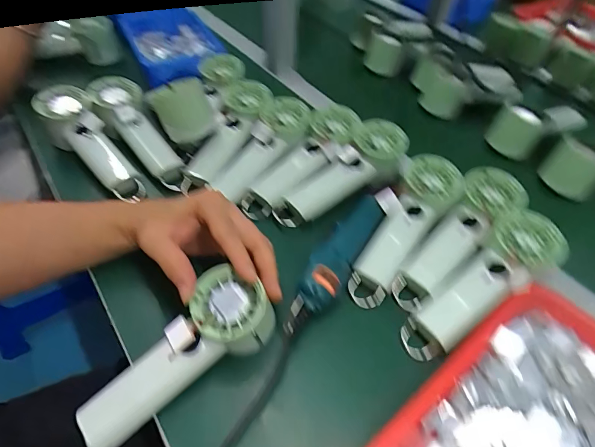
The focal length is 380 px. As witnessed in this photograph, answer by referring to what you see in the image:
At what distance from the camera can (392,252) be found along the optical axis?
0.401m

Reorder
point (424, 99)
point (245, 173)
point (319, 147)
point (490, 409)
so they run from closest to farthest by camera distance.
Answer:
point (490, 409) → point (319, 147) → point (245, 173) → point (424, 99)

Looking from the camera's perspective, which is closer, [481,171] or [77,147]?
[481,171]

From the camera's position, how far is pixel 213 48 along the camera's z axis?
638 mm

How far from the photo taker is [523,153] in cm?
56.6

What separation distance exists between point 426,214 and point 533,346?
0.539 feet

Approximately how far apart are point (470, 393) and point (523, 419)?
0.043m

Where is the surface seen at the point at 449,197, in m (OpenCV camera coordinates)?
(0.171, -0.030, 0.424)

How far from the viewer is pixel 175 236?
0.333 meters

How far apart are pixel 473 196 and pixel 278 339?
0.260 meters

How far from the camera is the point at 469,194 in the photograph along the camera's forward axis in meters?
0.414

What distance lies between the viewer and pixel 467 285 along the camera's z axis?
376 mm

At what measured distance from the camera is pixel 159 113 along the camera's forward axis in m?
0.496

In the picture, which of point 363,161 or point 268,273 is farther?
point 363,161

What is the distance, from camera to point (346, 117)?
502mm

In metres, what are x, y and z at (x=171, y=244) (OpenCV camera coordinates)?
(-0.110, 0.018, 0.329)

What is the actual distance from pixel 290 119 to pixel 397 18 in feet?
1.232

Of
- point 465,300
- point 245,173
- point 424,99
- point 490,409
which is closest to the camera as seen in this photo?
point 490,409

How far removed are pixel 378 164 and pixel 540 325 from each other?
0.792 ft

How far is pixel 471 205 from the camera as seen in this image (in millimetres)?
417

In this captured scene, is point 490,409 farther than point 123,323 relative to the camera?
No

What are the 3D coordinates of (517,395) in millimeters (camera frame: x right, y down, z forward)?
(189, 147, 323)

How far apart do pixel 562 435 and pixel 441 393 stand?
9.7 cm
